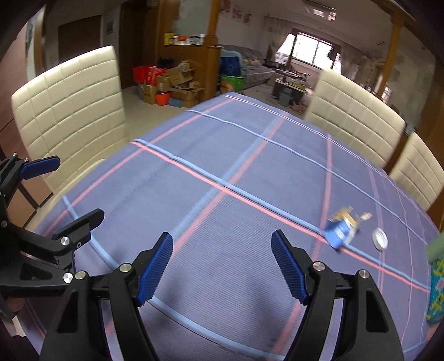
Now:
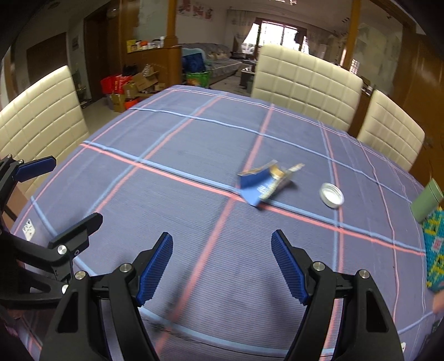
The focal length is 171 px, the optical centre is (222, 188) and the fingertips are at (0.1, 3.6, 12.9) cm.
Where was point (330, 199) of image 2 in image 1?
[379, 243]
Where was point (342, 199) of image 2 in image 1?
[386, 243]
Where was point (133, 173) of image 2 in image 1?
[220, 199]
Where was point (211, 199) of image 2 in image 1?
[304, 240]
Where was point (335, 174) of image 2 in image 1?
[381, 217]
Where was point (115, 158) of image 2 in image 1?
[191, 173]
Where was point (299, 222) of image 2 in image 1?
[359, 262]
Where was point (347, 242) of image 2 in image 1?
[385, 279]
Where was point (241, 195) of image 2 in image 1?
[325, 237]
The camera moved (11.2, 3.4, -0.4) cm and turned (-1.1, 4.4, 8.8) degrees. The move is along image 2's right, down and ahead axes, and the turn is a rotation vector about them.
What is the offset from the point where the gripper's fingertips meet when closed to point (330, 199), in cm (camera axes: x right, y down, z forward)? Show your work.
Same point in image 1: (379, 243)
Lens distortion: too large to triangulate
Depth: about 22.0 cm
Right of the camera: about 16.3 cm
Down from the camera: about 1.7 cm
Offset = (right, down, depth) - fingertips = (16.3, 1.7, 22.0) - (0.1, 3.6, 12.9) = (16.2, -1.9, 9.1) cm
Is that point where the fingertips would close? no
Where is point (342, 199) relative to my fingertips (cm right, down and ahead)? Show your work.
Same point in image 1: (386, 243)
Lens distortion: too large to triangulate
Depth: about 21.5 cm
Right of the camera: about 18.5 cm
Down from the camera: about 1.7 cm
Offset = (right, down, depth) - fingertips = (18.5, 1.7, 21.5) - (0.1, 3.6, 12.9) = (18.4, -1.9, 8.6) cm
Is that point where the fingertips would close? no
